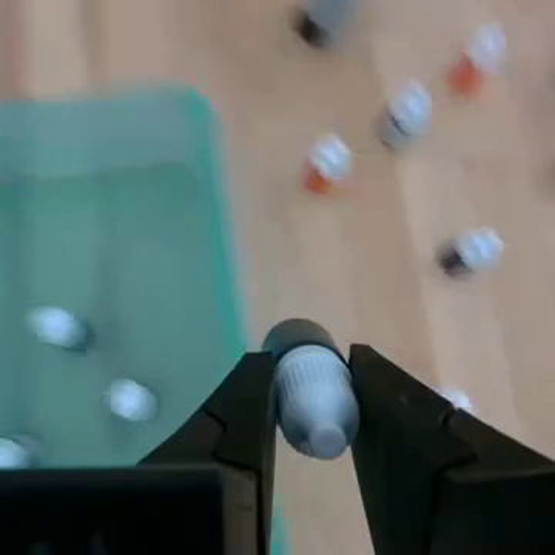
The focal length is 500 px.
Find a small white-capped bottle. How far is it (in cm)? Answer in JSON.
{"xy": [472, 253], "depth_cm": 29.5}
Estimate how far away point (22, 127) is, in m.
0.25
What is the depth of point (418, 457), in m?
0.06
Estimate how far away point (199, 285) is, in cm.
30.2
